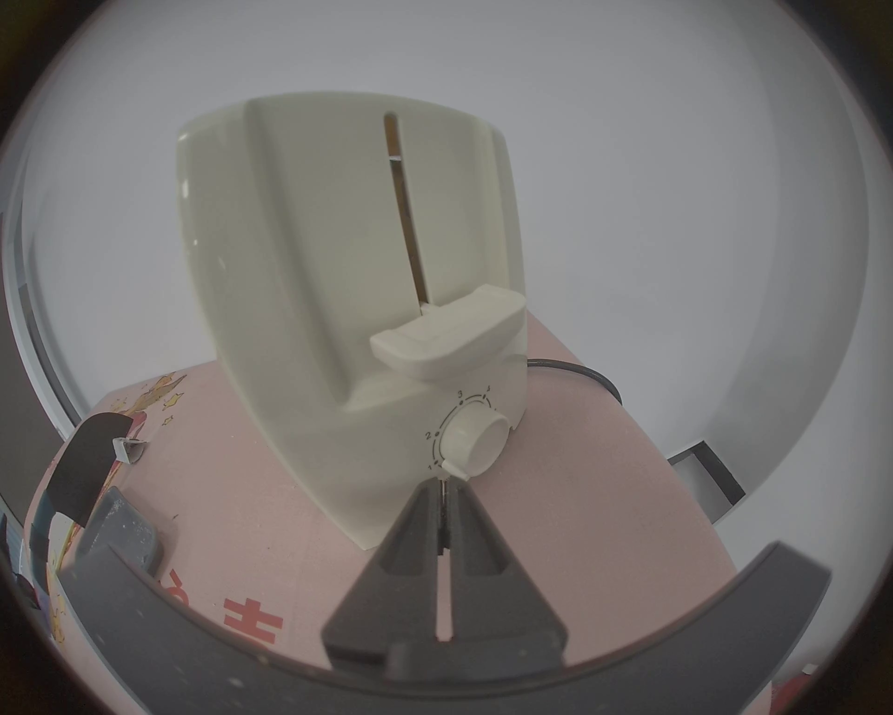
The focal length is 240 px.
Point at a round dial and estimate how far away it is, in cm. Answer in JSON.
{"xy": [476, 435], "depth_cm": 8.4}
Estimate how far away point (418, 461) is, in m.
0.084
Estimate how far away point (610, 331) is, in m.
0.344
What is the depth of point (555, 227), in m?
0.270
